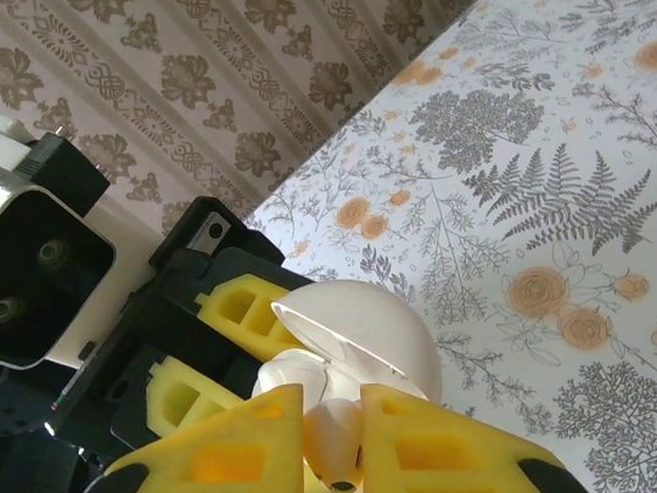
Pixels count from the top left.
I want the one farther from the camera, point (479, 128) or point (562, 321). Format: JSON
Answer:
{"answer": "point (479, 128)"}
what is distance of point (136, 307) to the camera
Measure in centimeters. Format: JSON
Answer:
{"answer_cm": 15.9}
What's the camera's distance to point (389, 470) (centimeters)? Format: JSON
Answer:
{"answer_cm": 6.3}
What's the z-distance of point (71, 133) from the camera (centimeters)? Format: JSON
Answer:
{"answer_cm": 55.8}
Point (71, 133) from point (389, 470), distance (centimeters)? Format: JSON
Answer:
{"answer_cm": 61.0}
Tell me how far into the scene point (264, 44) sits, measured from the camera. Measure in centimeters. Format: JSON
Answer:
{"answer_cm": 60.1}
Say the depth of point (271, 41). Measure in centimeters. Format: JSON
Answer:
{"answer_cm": 60.3}
